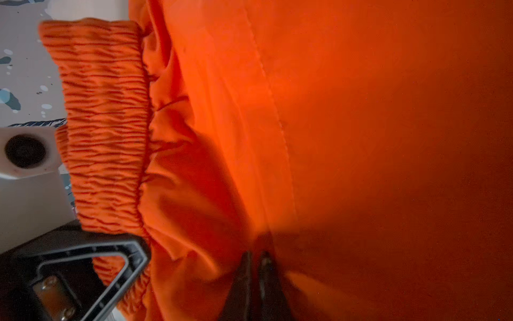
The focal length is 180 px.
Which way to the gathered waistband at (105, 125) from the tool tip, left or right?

left

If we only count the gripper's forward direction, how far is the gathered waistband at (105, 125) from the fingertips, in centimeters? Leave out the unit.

3

